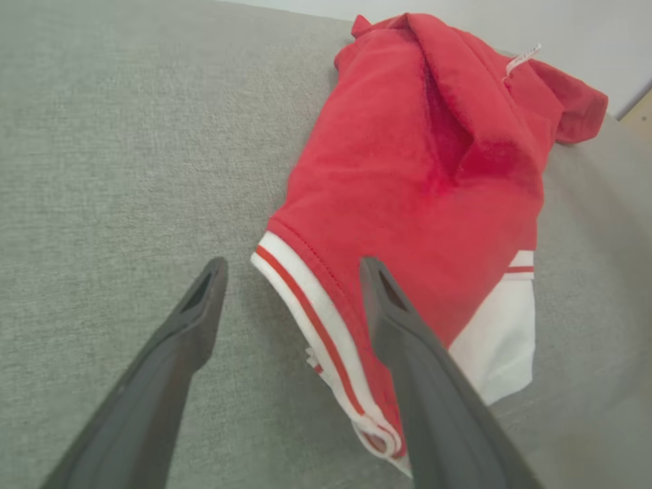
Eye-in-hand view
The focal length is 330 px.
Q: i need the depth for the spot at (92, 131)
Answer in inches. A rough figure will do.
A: 6 in.
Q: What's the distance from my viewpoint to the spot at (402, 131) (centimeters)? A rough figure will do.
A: 20 cm.
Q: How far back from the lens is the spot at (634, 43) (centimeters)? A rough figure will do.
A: 92 cm.
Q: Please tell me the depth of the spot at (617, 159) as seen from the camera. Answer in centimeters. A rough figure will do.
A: 39 cm.
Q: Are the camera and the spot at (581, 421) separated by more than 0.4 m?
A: Nope.
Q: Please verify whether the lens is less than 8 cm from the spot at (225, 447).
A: Nope.
